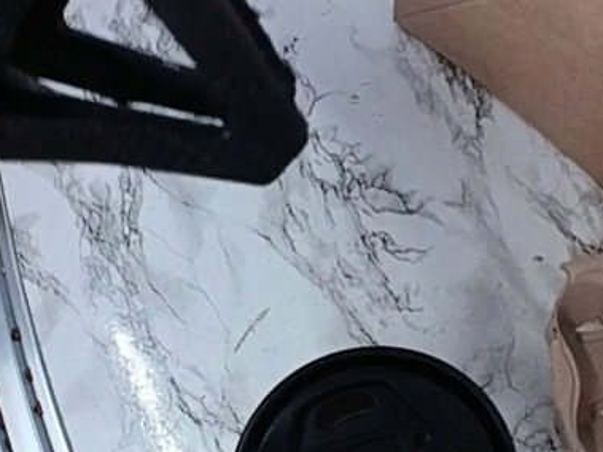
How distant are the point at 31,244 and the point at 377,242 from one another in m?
0.215

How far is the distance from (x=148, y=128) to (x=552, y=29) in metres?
0.231

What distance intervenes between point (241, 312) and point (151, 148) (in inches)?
7.85

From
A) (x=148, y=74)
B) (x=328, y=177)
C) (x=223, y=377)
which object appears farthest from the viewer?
(x=328, y=177)

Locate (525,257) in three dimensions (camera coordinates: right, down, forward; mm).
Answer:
(122, 16, 281)

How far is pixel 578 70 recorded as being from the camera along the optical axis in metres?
0.252

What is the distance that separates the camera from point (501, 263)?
282 millimetres

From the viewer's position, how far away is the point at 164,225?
31.4 centimetres

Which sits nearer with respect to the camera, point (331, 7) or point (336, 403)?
point (336, 403)

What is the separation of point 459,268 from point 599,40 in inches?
5.46

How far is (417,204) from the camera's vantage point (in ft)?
0.985

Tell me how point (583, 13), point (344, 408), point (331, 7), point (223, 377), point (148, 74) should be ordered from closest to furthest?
point (148, 74) → point (344, 408) → point (583, 13) → point (223, 377) → point (331, 7)

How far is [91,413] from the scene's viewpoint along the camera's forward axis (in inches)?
10.85

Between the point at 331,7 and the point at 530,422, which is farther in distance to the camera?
the point at 331,7

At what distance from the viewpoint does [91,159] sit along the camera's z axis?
9.6 cm

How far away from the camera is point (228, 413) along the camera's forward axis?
268 mm

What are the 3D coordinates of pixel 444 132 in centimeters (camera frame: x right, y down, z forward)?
(8.4, -5.6, 31.5)

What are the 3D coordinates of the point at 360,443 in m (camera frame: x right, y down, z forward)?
(0.017, 0.061, 0.145)

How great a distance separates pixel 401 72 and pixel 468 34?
52 mm

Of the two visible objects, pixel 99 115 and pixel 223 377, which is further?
pixel 223 377

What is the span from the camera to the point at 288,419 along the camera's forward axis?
5.90 inches

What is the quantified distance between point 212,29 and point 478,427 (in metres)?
0.123

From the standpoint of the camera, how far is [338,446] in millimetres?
146
